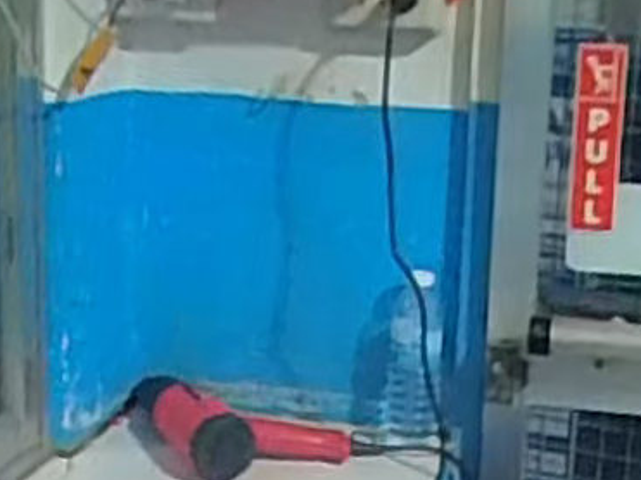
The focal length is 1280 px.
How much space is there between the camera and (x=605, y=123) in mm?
1345

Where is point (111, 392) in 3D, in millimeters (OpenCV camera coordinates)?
(-239, 176, 1477)

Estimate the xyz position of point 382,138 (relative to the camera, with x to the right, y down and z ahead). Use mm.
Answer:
(69, -110, 1411)

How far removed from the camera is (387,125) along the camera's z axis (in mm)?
1425

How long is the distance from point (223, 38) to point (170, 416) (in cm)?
42.3

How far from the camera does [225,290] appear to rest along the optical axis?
4.883 ft

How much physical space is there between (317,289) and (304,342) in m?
0.07

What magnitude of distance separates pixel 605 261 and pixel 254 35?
1.515 feet

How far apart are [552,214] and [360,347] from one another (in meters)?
0.83

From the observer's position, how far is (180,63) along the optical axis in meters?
1.47

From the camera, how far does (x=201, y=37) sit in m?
1.44

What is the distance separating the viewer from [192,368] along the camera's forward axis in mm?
1515

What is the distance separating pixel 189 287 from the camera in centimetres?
148.6

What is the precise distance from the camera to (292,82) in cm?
149.4

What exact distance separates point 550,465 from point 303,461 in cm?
95.9

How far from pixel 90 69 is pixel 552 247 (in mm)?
1035

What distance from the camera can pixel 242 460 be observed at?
135.3 centimetres

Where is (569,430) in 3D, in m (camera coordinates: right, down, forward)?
(0.429, 0.329, 2.181)
